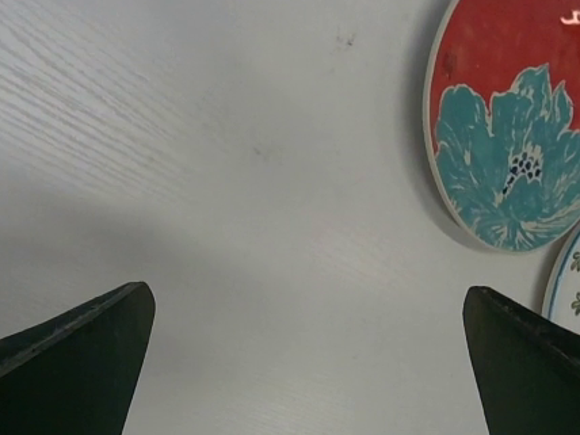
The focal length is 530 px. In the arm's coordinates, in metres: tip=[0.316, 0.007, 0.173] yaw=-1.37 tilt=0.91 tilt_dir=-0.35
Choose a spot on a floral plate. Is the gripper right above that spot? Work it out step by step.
Floral plate: at (521, 90)
Spot straight below the gripper: (155, 231)
Error right in the image ≈ 0.270 m
Error up in the image ≈ 0.088 m
Image right, in the arm's axes = (cos(yaw), sin(yaw)) = (cos(-1.37), sin(-1.37)) = (0.199, -0.980)
Image up, in the arm's axes = (-sin(yaw), cos(yaw)) = (0.980, 0.199)
Move = error right × image right + error up × image up = 0.270 × (0.199, -0.980) + 0.088 × (0.980, 0.199) = (0.140, -0.247) m
Target = tip + move = (0.316, 0.007) + (0.140, -0.247) = (0.456, -0.240) m
Length of the move = √(0.140² + (-0.247)²) = 0.284 m
Lined up (within 0.02 m)? 0.284 ≥ 0.02, so no
